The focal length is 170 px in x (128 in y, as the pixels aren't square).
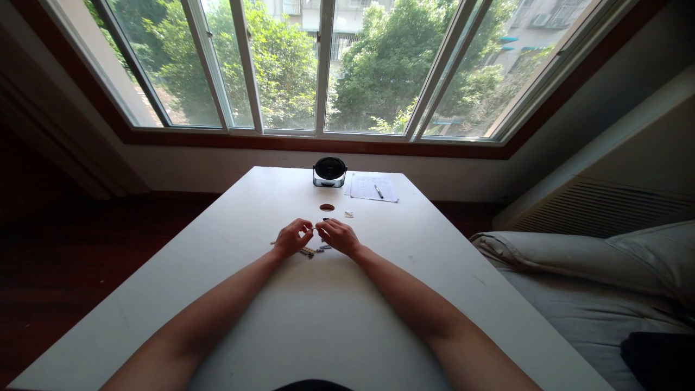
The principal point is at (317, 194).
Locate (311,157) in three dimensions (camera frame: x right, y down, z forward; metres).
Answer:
(-0.054, -0.431, 1.492)

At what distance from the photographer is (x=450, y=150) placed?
1.594 m

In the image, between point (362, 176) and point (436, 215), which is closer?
point (436, 215)

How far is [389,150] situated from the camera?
1557 mm

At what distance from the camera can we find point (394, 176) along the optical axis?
986mm

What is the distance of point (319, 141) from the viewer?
4.588 ft

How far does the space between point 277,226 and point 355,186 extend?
1.532 ft

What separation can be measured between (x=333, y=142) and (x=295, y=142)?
1.044 feet

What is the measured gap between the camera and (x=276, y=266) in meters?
0.403

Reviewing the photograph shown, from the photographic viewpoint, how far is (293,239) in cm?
43.0

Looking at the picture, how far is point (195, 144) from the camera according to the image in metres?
1.499

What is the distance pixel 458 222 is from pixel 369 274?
272.9 centimetres

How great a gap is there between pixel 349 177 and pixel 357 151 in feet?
2.567

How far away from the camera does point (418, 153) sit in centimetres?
166.5

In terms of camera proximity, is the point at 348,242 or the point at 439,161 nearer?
the point at 348,242

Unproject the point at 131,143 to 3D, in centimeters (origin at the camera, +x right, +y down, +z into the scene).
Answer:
(-172.7, -63.0, 157.1)

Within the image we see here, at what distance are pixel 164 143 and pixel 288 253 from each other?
1.894 meters

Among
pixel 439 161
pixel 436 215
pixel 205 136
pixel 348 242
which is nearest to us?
pixel 348 242

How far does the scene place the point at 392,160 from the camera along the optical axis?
1.782m

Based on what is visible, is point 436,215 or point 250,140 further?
point 250,140

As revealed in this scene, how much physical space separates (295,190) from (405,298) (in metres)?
0.632

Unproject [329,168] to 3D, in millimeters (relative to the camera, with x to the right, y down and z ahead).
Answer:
(56, -157, 774)

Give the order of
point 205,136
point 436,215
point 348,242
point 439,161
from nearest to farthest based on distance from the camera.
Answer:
point 348,242 → point 436,215 → point 205,136 → point 439,161
